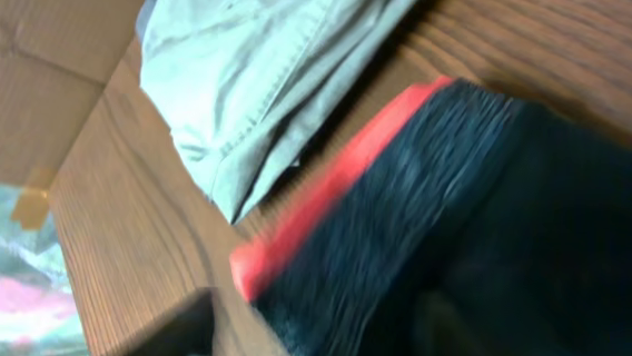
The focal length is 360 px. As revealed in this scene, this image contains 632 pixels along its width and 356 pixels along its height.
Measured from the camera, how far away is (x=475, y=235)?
15.6 cm

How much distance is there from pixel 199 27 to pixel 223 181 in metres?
0.166

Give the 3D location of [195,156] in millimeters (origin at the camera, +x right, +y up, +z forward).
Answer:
(-97, 17, 292)

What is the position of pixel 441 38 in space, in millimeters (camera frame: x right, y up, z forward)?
(86, 96, 247)

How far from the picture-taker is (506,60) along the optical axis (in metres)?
0.219

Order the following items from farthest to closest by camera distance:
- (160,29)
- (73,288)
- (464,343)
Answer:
(73,288) → (160,29) → (464,343)

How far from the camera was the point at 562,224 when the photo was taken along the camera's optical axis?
0.158m

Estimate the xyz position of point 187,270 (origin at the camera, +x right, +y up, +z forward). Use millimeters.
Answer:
(-124, -90, 348)

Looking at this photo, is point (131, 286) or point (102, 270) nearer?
point (131, 286)

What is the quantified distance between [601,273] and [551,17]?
14.7 centimetres

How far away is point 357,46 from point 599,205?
6.35 inches

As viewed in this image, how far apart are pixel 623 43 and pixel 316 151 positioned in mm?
196

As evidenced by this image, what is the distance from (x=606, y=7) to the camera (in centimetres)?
19.4

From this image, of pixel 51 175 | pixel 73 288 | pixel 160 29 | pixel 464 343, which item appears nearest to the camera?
pixel 464 343

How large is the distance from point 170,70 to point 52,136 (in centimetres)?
35.2

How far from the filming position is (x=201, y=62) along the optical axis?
11.82 inches

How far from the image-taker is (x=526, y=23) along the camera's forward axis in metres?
0.217

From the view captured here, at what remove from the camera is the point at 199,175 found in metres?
0.288

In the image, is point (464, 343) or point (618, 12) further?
point (618, 12)

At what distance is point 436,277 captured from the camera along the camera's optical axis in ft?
0.505

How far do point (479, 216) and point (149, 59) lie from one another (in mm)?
330

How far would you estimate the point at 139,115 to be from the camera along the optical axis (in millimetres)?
461

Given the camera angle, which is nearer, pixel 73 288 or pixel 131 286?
pixel 131 286
